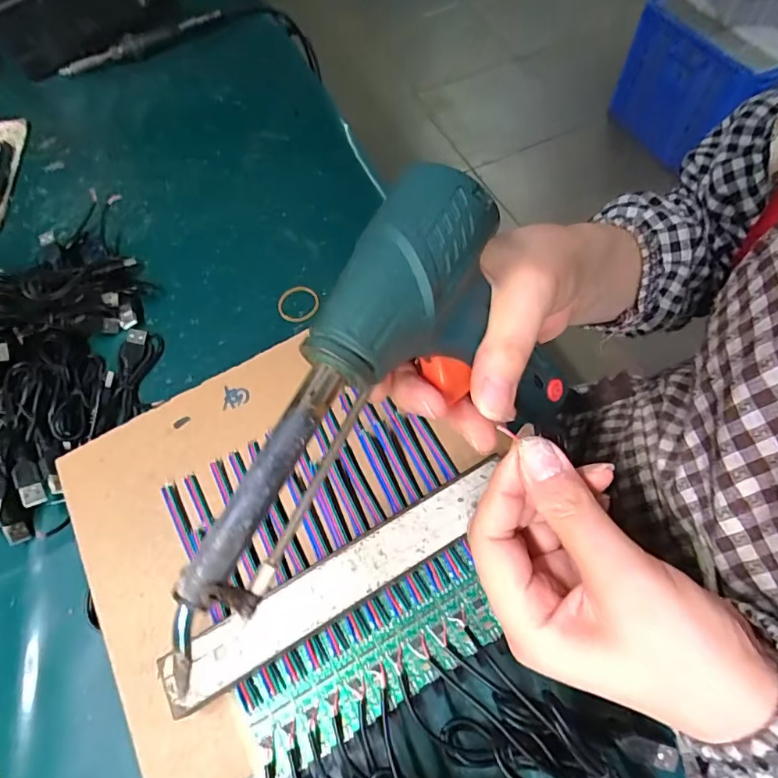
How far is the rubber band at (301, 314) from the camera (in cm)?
38.6
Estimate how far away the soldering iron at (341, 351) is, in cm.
17.0
